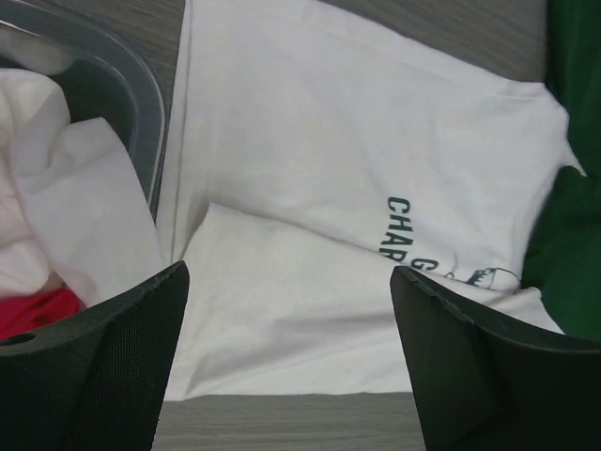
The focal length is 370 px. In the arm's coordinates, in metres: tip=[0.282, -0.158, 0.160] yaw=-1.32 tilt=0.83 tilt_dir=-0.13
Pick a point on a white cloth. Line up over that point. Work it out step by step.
White cloth: pixel (291, 314)
Spot straight below the gripper: (222, 228)
Offset right in the picture ≈ 0.058 m
Offset up in the picture ≈ -0.078 m
Picture right, in the arm's axes = (cos(yaw), sin(yaw)) = (cos(-1.32), sin(-1.32)) = (0.248, -0.969)
Picture up, in the arm's axes = (-sin(yaw), cos(yaw)) = (0.969, 0.248)
Move = offset right * picture right + offset up * picture up = 0.058 * (0.248, -0.969) + (-0.078) * (0.969, 0.248) = (-0.061, -0.076) m
New position = tip + move = (0.282, -0.158) + (-0.061, -0.076) = (0.221, -0.234) m
Length of the move = sqrt((-0.061)^2 + (-0.076)^2) = 0.097 m
Lined up before the move (within 0.02 m)? 0.097 >= 0.02, so no
